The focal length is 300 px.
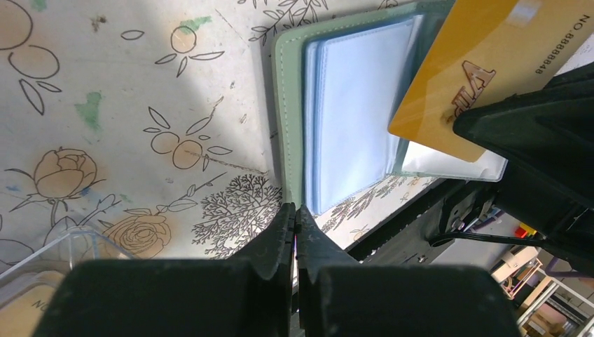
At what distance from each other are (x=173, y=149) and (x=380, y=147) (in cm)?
11.4

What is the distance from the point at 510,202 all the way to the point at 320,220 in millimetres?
242

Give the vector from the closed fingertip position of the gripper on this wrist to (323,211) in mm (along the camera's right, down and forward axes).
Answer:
(17, 5, 28)

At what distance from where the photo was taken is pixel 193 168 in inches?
4.81

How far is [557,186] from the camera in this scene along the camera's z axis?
14.7cm

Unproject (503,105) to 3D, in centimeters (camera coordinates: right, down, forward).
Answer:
(9.9, -3.2, 14.3)

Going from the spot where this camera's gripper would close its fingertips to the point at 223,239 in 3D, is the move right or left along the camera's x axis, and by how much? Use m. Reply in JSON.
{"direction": "left", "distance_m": 0.036}

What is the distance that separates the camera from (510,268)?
0.655m

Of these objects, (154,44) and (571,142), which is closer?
(154,44)

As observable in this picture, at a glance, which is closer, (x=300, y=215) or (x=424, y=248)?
(x=300, y=215)

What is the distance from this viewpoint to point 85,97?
0.089 metres

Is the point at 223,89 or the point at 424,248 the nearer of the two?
the point at 223,89

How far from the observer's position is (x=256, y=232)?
0.164 meters

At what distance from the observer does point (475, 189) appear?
0.303m

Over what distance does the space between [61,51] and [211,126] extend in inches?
1.96

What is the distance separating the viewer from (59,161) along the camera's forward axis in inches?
3.69

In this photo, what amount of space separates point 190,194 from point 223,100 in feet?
0.139

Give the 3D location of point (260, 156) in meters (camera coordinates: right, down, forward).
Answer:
(-0.017, -0.007, 0.138)

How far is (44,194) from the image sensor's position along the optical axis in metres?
0.096

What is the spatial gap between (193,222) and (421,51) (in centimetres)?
14.0

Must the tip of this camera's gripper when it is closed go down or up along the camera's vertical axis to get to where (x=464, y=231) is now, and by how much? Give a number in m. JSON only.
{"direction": "down", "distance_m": 0.051}

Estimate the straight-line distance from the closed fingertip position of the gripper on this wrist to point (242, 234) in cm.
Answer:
3.2

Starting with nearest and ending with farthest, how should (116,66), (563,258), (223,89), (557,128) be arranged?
(116,66) < (223,89) < (557,128) < (563,258)

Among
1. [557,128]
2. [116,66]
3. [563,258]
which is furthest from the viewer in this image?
[563,258]

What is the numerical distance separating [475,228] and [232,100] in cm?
40.5

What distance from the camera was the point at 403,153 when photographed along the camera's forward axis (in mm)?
189

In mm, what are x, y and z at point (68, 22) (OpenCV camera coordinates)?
(-61, -39, 79)
